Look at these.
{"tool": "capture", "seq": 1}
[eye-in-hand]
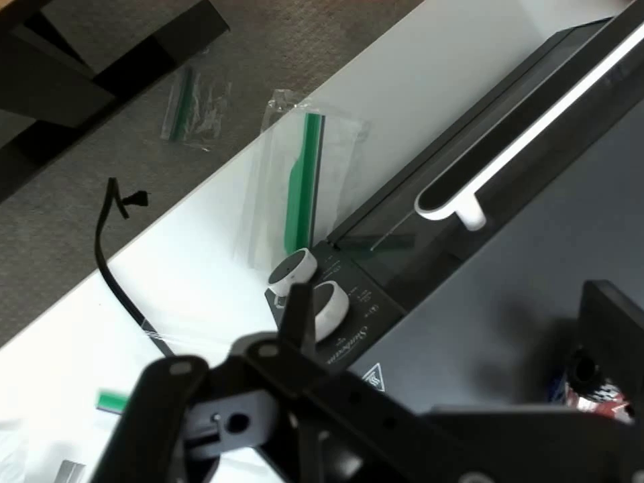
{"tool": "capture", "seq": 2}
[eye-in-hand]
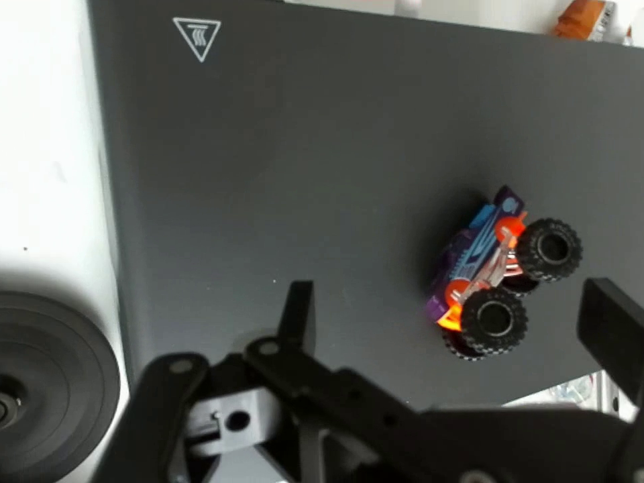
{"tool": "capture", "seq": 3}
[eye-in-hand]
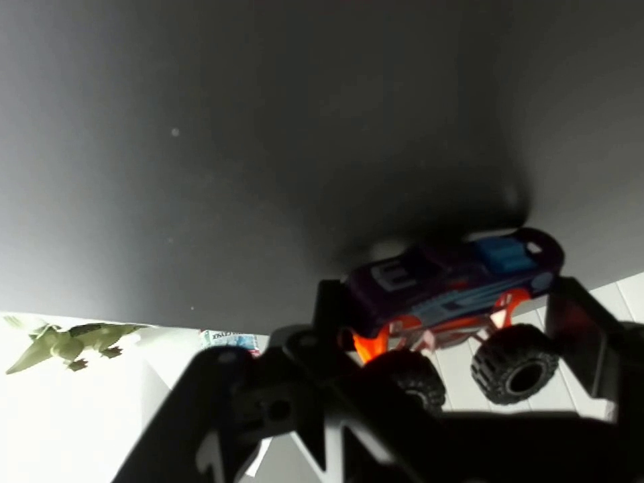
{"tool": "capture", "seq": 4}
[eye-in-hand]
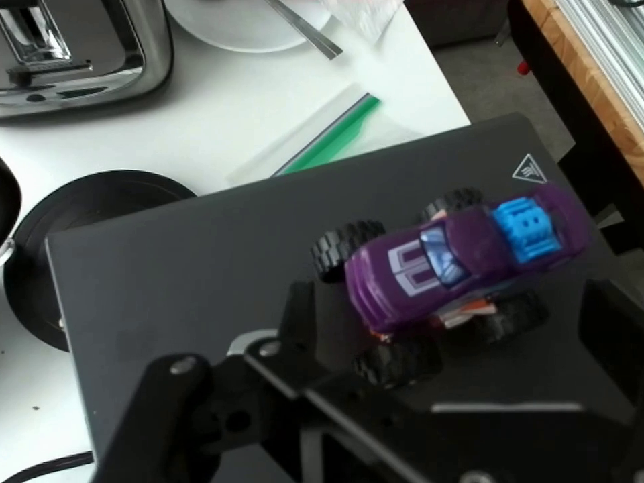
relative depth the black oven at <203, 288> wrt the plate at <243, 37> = -30 cm
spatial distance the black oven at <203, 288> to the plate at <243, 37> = 37 cm
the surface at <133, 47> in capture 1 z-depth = 103 cm
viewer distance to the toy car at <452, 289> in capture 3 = 13 cm
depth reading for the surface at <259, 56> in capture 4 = 48 cm
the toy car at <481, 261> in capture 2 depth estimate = 21 cm
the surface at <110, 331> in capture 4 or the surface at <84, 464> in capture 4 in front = the surface at <110, 331> in capture 4
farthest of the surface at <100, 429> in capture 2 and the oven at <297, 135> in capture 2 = the surface at <100, 429> in capture 2
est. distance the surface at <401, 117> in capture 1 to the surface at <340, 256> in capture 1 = 16 cm
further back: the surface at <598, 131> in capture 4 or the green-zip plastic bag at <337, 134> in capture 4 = the surface at <598, 131> in capture 4
